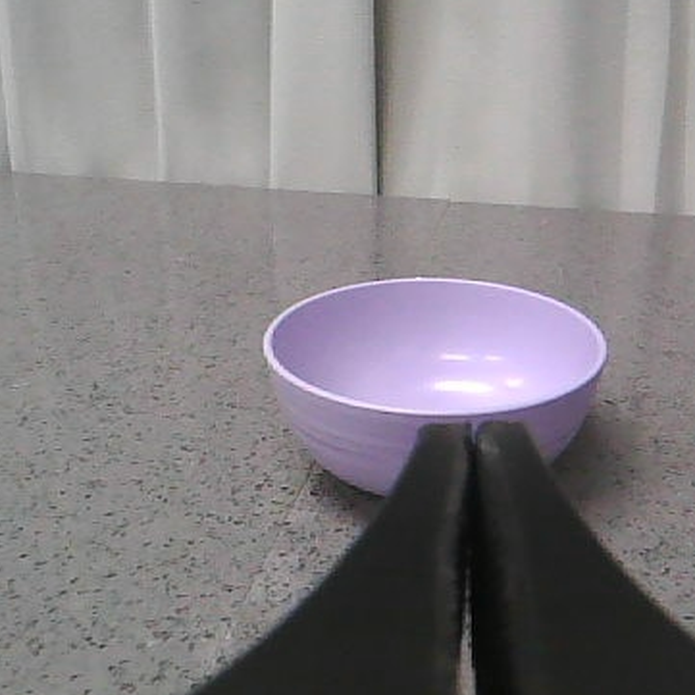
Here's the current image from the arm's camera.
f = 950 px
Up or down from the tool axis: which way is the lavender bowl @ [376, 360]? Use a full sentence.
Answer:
In the gripper frame, pointing straight at the lavender bowl @ [376, 360] requires the gripper to move down.
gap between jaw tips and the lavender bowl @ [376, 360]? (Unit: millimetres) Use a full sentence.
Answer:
The gap from the gripper tips to the lavender bowl @ [376, 360] is around 303mm.
